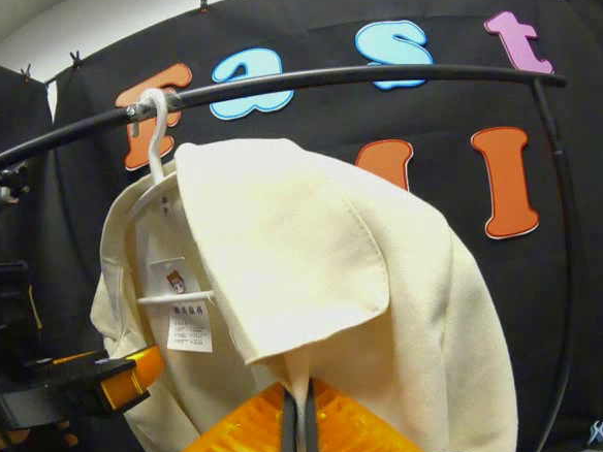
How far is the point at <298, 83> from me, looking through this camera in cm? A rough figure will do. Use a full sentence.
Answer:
Seen from the camera, the point at <298, 83> lies at a depth of 27cm.
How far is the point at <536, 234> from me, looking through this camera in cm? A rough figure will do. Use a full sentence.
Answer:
Seen from the camera, the point at <536, 234> lies at a depth of 70cm.
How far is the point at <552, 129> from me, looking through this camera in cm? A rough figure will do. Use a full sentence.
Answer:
Seen from the camera, the point at <552, 129> lies at a depth of 28cm.
